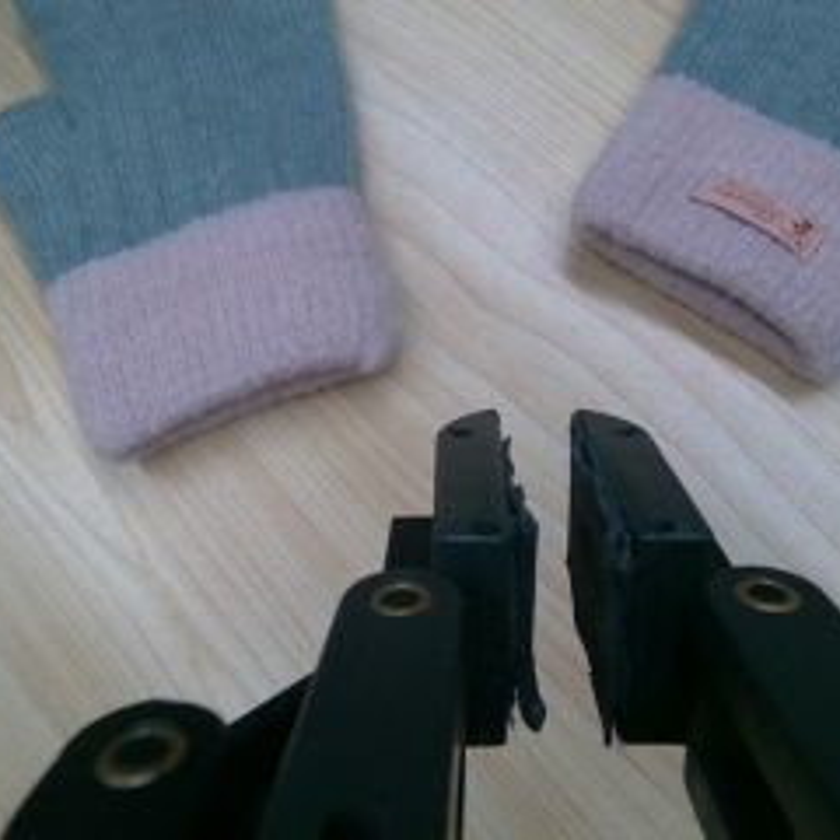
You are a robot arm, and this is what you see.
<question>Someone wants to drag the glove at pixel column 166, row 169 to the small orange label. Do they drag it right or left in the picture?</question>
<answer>Right.</answer>
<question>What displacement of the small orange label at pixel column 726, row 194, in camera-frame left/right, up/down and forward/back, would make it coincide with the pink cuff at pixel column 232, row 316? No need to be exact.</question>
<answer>12 centimetres to the left / 3 centimetres down / 0 centimetres back.</answer>
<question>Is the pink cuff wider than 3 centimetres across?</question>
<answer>Yes.</answer>
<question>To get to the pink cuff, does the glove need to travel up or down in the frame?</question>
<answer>Down.</answer>
